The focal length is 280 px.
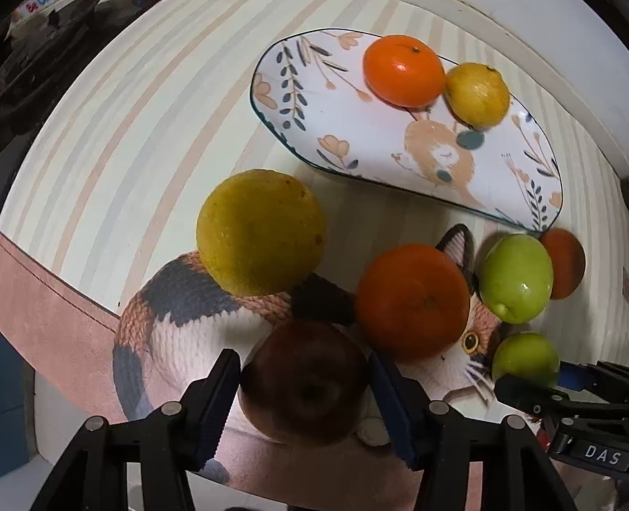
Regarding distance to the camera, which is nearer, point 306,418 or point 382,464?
point 306,418

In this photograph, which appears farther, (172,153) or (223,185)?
(172,153)

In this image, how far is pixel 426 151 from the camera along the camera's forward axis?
18.4 cm

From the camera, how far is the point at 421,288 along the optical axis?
0.400 ft

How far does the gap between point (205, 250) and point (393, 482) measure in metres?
0.20

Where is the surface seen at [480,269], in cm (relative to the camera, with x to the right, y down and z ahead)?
(12.4, 0.8, 18.0)

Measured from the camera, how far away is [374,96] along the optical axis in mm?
189

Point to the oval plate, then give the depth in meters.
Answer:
[328, 109], 0.181 meters

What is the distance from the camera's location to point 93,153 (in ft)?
0.54

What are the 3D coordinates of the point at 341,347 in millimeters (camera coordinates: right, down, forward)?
(11, 38, 110)

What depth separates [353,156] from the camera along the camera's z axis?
0.17m

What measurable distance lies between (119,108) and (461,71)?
28.1 centimetres

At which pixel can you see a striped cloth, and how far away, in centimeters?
(129, 123), 17.3 centimeters

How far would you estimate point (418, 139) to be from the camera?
18.6 cm

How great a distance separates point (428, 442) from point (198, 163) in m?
0.20

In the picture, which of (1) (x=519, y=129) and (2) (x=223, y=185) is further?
(1) (x=519, y=129)

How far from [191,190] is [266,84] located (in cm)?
8.9

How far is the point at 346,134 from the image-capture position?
0.587 ft

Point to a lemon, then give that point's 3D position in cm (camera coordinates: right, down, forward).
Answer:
(477, 93), at (12.1, -12.3, 15.5)

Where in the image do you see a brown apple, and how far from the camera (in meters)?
(303,383), 0.098 meters

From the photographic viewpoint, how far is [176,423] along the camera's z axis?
61 mm
